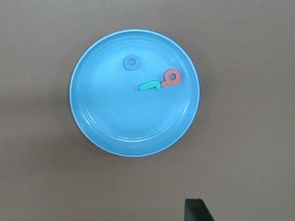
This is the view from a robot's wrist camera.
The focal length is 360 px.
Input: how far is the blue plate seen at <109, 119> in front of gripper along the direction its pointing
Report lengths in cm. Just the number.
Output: 39.2
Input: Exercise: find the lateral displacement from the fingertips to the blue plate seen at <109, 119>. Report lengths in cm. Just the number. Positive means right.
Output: 1.9
